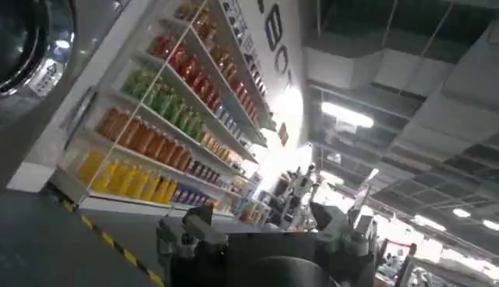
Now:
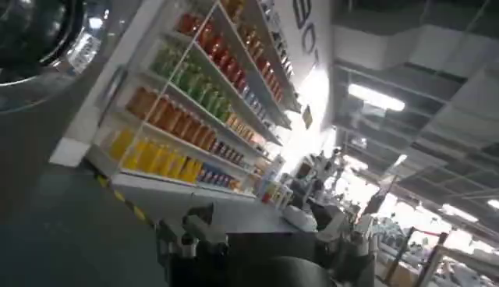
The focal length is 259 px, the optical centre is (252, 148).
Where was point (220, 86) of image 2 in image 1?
[194, 107]
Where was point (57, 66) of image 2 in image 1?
[17, 92]
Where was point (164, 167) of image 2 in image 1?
[136, 189]
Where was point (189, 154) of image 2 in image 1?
[162, 175]
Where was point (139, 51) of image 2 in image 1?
[111, 73]
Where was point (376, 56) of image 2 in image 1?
[345, 76]
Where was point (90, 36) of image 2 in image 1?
[53, 61]
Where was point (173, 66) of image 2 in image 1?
[146, 87]
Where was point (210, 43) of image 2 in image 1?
[183, 65]
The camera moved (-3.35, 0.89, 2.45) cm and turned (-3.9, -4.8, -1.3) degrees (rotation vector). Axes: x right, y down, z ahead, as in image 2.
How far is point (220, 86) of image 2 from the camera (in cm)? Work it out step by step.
In image 1: (194, 107)
Lens distortion: small
Corrected for the turn = (194, 107) rotated by (3.9, 4.8, 1.3) degrees = (217, 88)
Disparity in x = 217 − 220 = -3 px, too small to triangulate
Estimated depth ≈ 234.1 cm
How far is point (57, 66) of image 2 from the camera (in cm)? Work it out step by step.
In image 1: (17, 92)
Lens distortion: small
Corrected for the turn = (17, 92) rotated by (3.9, 4.8, 1.3) degrees = (52, 73)
Disparity in y = 73 − 66 = 7 px, too small to triangulate
Estimated depth ≈ 65.6 cm
